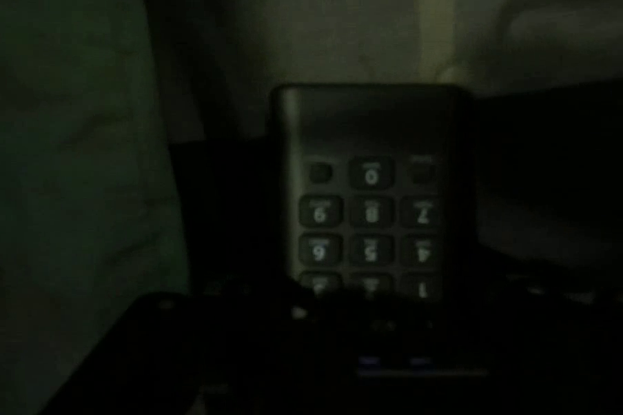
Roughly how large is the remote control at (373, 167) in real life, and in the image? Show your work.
Actual size ≈ 5.6 cm
Edges: (373, 85), (373, 295)
Size in pixels = 295 - 85 = 210 px
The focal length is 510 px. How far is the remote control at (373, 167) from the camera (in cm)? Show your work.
Distance = focal length · actual size / size in pixels = 510 · 5.6 / 210 = 13.6 cm
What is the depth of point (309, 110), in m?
0.13
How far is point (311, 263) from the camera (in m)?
0.14
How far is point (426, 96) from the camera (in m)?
0.13
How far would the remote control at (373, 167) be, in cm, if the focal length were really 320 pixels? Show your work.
Distance = focal length · actual size / size in pixels = 320 · 5.6 / 210 = 8.5 cm
